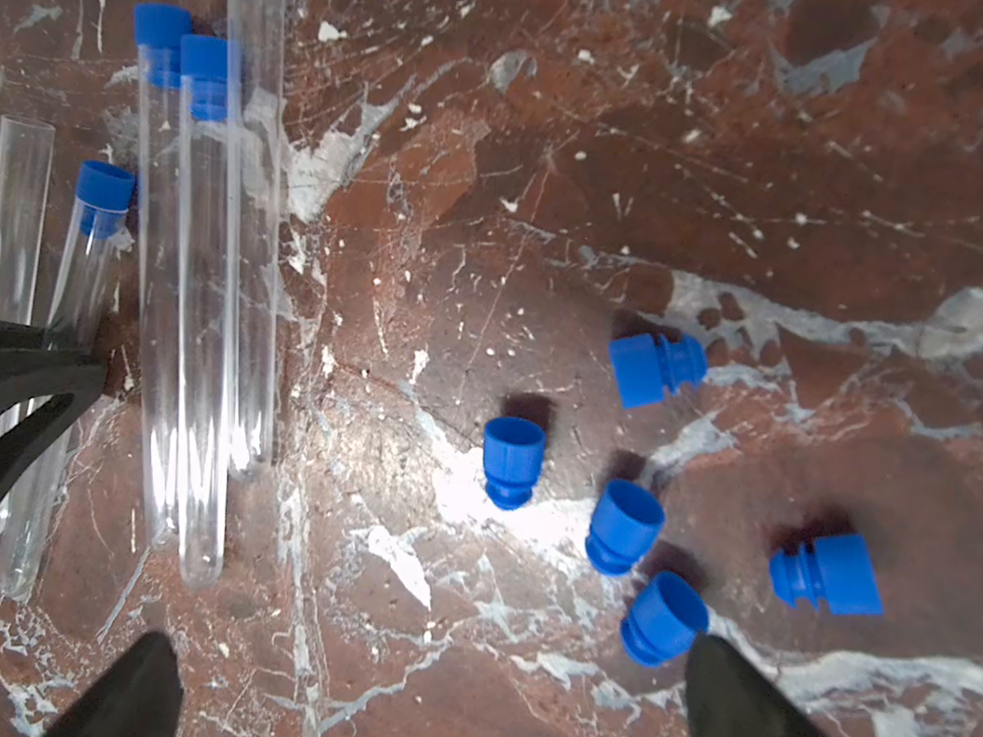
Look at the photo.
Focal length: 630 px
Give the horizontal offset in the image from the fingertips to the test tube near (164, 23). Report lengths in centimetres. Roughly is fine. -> Left by 8 centimetres.
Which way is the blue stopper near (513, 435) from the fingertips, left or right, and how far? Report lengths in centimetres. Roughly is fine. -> Right by 2 centimetres.
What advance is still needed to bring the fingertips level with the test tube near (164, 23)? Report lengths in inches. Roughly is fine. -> About 5 inches.
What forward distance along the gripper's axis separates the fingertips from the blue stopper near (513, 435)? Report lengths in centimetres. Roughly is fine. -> About 7 centimetres.
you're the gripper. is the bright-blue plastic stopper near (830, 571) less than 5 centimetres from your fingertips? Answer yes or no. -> No.
